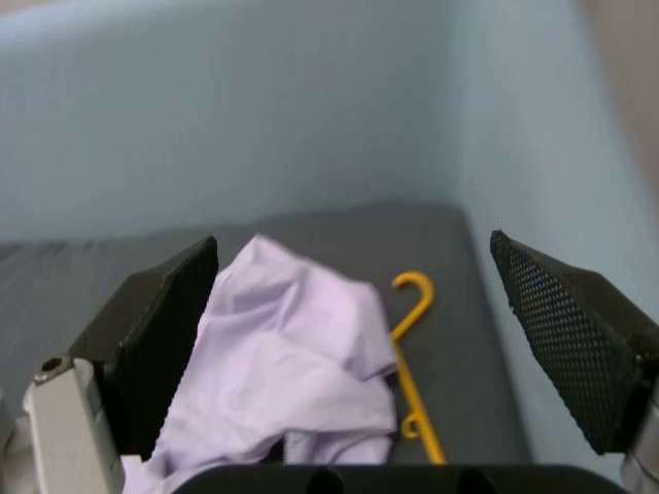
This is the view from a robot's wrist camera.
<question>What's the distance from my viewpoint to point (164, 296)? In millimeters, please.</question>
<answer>That's 89 mm.</answer>
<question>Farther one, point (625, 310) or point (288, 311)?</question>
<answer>The farther one is point (288, 311).</answer>
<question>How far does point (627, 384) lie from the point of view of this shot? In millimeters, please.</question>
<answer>The camera is 70 mm from point (627, 384).</answer>
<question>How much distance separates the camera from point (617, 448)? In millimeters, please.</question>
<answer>I'd estimate 75 mm.</answer>
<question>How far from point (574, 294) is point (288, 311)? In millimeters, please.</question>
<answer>About 323 mm, straight-line.</answer>
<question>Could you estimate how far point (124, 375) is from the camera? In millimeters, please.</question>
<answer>Somewhere near 73 mm.</answer>
